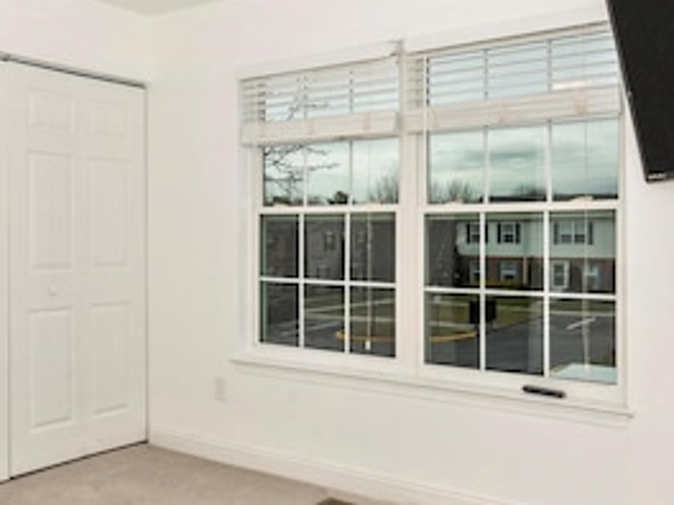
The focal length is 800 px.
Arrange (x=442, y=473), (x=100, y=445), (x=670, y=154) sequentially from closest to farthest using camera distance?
1. (x=670, y=154)
2. (x=442, y=473)
3. (x=100, y=445)

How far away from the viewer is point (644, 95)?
117 inches

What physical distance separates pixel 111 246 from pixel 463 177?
2.00 meters

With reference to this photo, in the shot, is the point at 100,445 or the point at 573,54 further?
the point at 100,445

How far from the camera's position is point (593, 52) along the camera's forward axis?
3.41 metres

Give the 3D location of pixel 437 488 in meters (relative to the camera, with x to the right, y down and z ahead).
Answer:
(0.44, 1.08, 3.69)

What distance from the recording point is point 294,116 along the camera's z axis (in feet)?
13.9

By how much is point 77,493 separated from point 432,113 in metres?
2.45

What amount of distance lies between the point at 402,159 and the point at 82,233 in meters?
1.77

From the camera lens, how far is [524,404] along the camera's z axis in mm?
3504

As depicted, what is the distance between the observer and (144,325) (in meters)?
4.67

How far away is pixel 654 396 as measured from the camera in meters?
3.23

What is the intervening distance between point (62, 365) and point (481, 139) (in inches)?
95.9

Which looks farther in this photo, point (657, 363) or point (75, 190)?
point (75, 190)

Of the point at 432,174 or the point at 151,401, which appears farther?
the point at 151,401

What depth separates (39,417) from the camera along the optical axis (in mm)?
4028

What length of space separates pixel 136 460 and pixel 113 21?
247 centimetres

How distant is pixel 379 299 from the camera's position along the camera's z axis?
159 inches

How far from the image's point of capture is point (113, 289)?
4463 millimetres

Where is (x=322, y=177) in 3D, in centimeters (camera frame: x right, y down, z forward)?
(-9, -39, 424)

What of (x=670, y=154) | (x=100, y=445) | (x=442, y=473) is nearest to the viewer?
(x=670, y=154)

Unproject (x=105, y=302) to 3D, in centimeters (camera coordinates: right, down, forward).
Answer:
(-132, 29, 441)

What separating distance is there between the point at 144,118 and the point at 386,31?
5.32 feet
